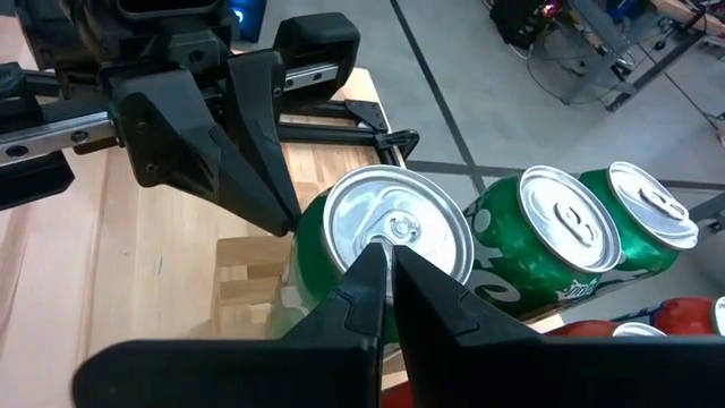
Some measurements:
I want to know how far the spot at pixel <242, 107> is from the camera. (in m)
Roughly 0.161 metres

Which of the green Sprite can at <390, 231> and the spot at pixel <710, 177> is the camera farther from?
The spot at pixel <710, 177>

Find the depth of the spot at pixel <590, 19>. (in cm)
Roughly 263.0 centimetres

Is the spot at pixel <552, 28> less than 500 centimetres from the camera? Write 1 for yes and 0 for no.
1

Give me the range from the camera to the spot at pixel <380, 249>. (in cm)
Roughly 10.1 centimetres

